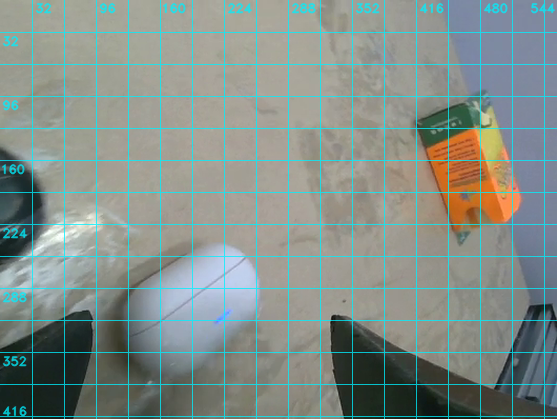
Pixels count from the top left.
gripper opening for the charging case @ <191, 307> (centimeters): 4.0
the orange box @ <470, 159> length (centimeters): 11.4
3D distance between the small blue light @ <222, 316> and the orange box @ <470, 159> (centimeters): 31.7
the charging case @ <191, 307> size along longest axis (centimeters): 6.5
